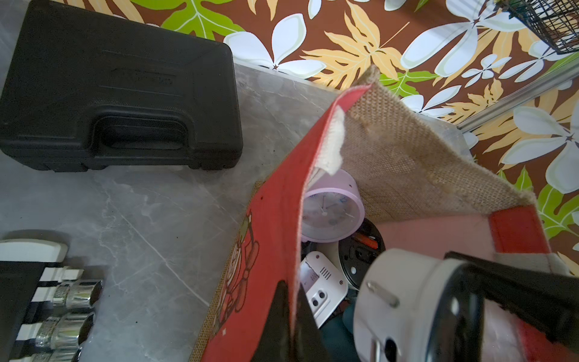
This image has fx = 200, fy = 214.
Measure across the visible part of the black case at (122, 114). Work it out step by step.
Real size ≈ 18.7 cm
Edges: (110, 164), (145, 24)
Apparent size = √((145 − 110)² + (164 − 24)²) = 144 px
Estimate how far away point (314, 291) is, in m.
0.209
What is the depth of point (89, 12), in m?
0.253
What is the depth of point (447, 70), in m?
0.517
